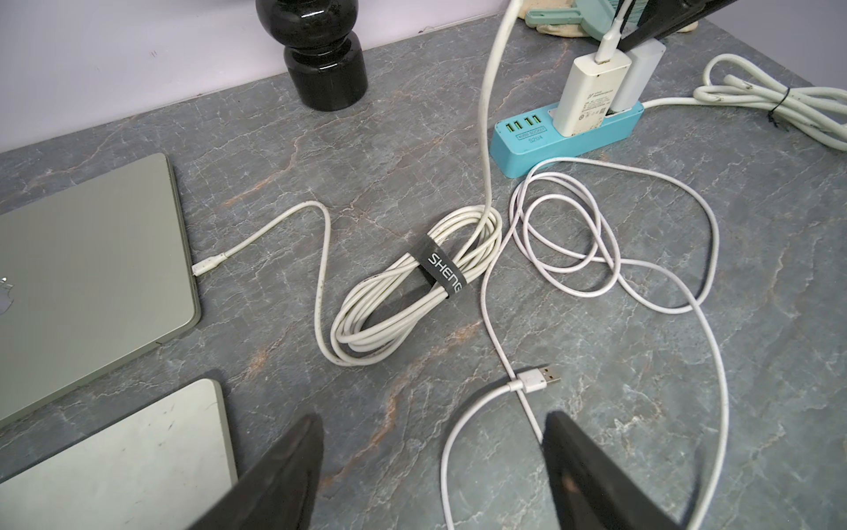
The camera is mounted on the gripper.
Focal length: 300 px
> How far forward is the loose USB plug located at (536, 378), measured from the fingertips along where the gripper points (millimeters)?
94 millimeters
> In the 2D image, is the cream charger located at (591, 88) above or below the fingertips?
Above
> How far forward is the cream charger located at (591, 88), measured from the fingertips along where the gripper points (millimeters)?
225 millimeters
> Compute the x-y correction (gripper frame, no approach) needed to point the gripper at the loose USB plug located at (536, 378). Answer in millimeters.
Right by 81 millimeters, down by 80 millimeters
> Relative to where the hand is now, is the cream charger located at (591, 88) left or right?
Right
